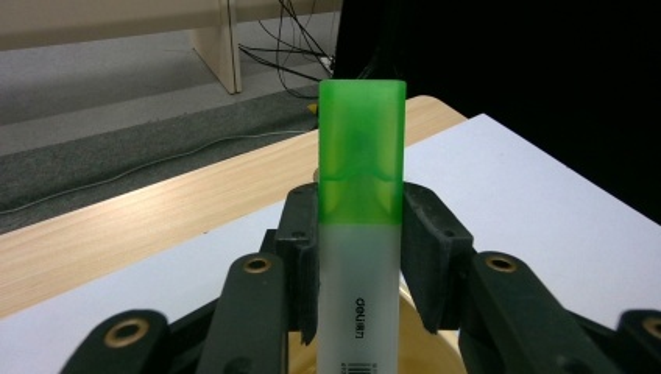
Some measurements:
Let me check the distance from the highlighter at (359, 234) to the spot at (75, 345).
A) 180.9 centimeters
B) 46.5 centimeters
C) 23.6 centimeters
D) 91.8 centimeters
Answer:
C) 23.6 centimeters
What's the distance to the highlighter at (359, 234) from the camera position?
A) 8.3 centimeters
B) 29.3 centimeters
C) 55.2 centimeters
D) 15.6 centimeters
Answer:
A) 8.3 centimeters
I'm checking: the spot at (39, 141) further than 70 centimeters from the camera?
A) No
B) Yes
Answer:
B) Yes
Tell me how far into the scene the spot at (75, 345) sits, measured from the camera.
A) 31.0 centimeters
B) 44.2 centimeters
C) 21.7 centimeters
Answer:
C) 21.7 centimeters
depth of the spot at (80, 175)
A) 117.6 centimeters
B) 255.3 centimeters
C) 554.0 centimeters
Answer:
A) 117.6 centimeters
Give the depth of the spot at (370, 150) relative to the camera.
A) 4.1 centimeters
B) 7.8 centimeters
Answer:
B) 7.8 centimeters
